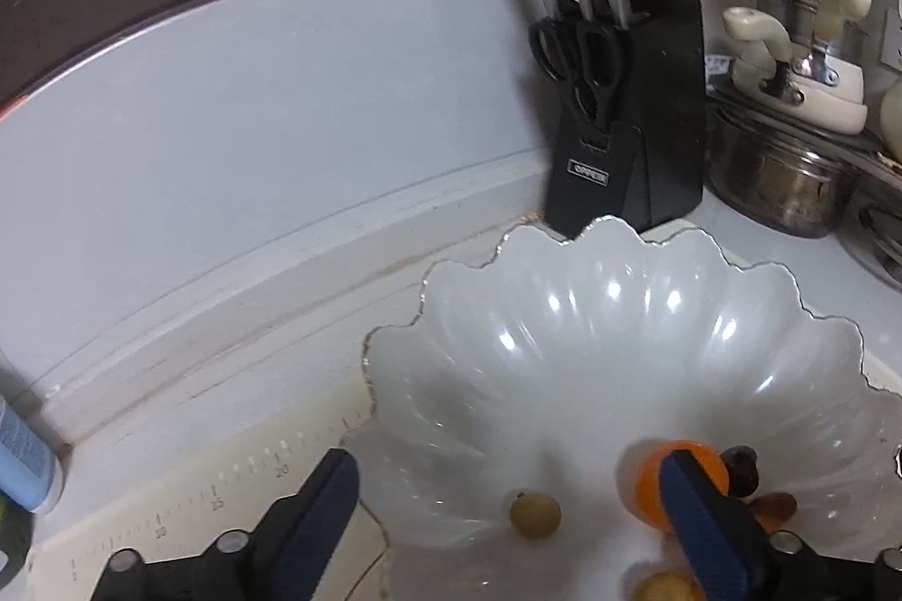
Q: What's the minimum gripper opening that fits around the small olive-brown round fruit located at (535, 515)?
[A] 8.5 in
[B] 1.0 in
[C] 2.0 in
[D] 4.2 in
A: [B] 1.0 in
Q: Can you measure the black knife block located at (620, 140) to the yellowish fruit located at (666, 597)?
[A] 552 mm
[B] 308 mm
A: [B] 308 mm
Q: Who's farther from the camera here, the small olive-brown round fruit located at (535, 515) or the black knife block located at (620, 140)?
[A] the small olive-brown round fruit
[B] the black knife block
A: [B] the black knife block
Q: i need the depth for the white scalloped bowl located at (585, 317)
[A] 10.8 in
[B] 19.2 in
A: [A] 10.8 in
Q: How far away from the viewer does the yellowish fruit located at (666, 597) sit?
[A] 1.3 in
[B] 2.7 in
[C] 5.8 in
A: [C] 5.8 in
